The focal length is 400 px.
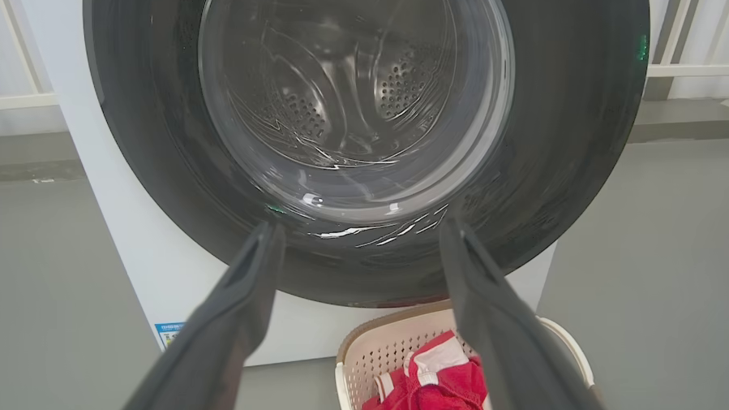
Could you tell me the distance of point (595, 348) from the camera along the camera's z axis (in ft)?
2.403

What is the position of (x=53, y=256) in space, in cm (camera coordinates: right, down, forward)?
(-71.9, 11.9, 89.9)

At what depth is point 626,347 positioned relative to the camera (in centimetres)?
74.1

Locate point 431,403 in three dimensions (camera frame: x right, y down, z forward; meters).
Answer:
(0.087, 0.254, 0.509)

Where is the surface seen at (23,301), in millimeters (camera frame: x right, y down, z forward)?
(-692, 197, 782)

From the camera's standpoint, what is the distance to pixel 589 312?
81.2 centimetres

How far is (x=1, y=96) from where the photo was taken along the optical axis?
117.2 centimetres

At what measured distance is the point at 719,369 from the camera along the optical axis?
2.289 ft

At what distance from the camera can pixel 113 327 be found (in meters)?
0.739

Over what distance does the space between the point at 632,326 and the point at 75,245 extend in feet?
4.082

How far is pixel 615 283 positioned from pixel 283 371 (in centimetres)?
73.7

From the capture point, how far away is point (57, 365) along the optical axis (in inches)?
26.26

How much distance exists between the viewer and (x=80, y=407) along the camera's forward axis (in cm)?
61.0

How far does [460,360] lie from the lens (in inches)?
21.24
